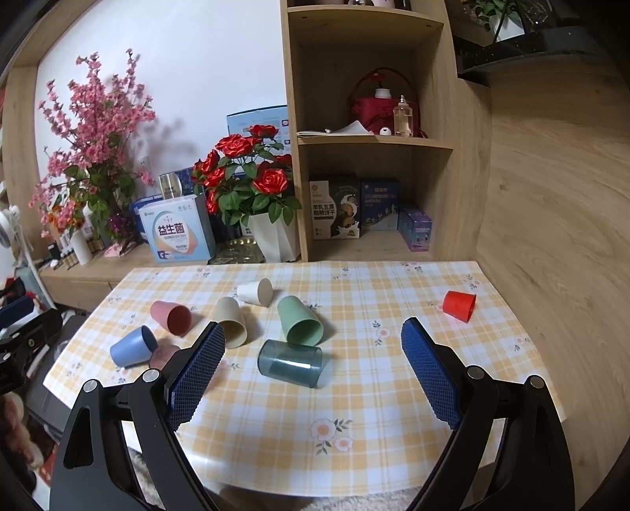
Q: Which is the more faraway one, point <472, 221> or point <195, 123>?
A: Point <195, 123>.
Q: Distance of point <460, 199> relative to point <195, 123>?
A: 1.039 m.
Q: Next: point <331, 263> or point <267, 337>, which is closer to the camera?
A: Point <267, 337>.
